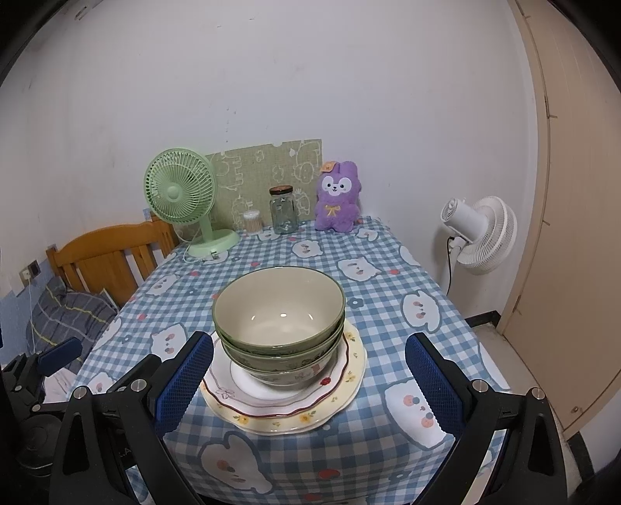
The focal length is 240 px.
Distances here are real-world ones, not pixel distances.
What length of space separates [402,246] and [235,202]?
21.62 inches

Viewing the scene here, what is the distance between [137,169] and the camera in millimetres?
656

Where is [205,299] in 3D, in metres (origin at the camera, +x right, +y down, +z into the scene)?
(-0.213, 0.067, 0.462)

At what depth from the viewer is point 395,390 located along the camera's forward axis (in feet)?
0.823

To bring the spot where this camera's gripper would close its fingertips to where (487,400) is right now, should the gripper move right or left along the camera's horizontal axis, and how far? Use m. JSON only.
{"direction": "right", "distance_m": 0.059}

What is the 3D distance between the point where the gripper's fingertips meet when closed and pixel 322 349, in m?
0.072

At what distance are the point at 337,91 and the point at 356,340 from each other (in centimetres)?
72.0

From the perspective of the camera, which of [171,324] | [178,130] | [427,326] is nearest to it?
[427,326]

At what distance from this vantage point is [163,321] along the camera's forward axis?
40.1 cm

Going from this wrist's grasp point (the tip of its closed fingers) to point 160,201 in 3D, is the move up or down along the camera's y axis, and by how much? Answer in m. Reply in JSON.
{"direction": "up", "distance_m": 0.207}

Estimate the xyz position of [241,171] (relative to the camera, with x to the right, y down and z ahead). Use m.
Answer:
(-0.220, -0.310, 0.716)

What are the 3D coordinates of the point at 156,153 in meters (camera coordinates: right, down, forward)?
(-0.532, -0.396, 0.642)

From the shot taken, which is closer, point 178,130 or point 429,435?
point 429,435

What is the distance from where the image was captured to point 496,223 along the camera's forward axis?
1.913ft

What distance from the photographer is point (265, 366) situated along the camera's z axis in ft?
0.597

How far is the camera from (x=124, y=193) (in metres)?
0.687

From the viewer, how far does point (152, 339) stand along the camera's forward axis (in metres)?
0.358

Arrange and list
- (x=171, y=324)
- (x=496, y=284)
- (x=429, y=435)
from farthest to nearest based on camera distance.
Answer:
(x=496, y=284) → (x=171, y=324) → (x=429, y=435)

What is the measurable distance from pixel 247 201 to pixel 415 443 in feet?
2.553

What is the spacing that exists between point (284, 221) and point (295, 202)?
112mm

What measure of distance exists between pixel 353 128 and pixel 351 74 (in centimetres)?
19.5

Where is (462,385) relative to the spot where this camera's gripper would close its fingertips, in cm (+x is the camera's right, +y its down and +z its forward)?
(5.4, 0.5, -6.5)

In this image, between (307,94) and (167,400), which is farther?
(307,94)

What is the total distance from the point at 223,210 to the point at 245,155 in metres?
0.201

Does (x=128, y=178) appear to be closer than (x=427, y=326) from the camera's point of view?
No

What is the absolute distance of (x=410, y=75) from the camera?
56.5cm

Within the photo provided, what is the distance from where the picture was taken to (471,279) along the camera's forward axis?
3.286ft
